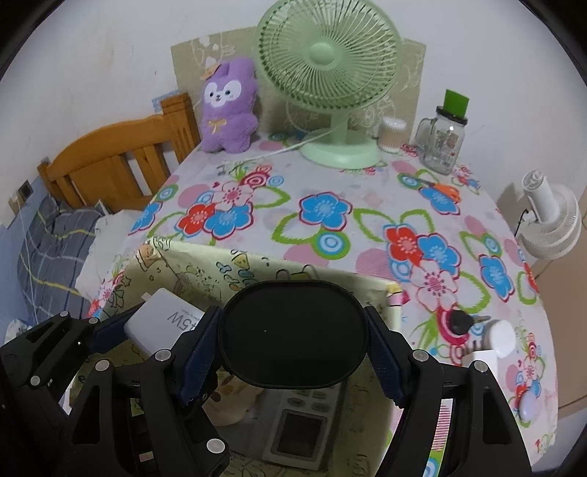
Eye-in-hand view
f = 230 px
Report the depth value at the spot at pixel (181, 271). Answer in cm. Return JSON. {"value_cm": 18}
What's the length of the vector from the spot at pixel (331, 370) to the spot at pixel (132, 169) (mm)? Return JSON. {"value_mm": 828}
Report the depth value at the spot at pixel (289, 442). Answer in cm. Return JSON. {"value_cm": 12}
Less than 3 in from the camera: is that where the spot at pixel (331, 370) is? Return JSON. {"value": false}
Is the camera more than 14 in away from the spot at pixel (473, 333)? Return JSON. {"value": false}
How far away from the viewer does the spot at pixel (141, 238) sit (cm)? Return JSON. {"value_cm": 30}
